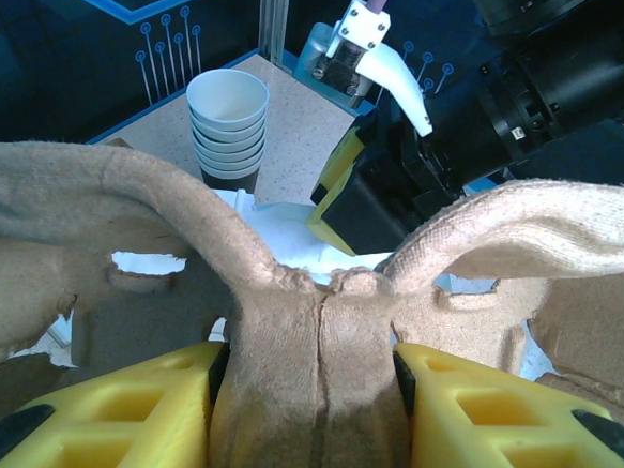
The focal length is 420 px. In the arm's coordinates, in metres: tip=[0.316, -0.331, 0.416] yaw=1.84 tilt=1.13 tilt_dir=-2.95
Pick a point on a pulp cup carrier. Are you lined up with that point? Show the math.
Pulp cup carrier: pixel (315, 319)
Going straight down, the gripper lands at: (309, 363)
Gap right in the image ≈ -0.002 m
Gap up in the image ≈ -0.001 m
Image right, in the arm's axes = (cos(yaw), sin(yaw)) = (cos(1.84), sin(1.84)) = (-0.266, 0.964)
Image up, in the arm's axes = (-sin(yaw), cos(yaw)) = (-0.964, -0.266)
Move = gap right × image right + gap up × image up = -0.002 × (-0.266, 0.964) + (-0.001) × (-0.964, -0.266) = (0.001, -0.002) m
Target = tip + move = (0.316, -0.331) + (0.001, -0.002) = (0.317, -0.333) m
Length of the move = √(0.001² + (-0.002)²) = 0.002 m
Lined up (within 0.02 m)? 0.002 < 0.02, so yes
